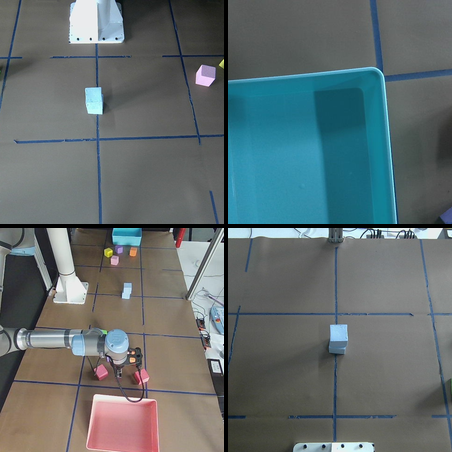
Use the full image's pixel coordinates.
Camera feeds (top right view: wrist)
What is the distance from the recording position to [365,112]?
34.7 cm

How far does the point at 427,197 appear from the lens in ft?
1.16

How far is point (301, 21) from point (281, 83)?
13.6 cm

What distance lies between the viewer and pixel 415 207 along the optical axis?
352mm

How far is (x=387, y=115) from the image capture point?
0.25 metres

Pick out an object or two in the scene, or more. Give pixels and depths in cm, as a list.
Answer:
- teal tray (383,140): 26.4 cm

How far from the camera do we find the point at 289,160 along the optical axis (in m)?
0.34

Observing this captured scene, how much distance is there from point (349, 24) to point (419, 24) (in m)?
0.11

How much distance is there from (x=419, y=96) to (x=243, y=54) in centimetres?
29.1

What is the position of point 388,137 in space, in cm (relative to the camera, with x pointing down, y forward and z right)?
(2.9, 24.9, 5.5)

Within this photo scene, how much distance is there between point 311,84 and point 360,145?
0.13 metres

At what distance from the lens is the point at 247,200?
342 mm

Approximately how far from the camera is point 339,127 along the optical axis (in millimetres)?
347

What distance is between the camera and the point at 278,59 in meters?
0.35

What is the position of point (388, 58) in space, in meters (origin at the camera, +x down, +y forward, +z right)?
(-0.085, 0.351, 0.078)
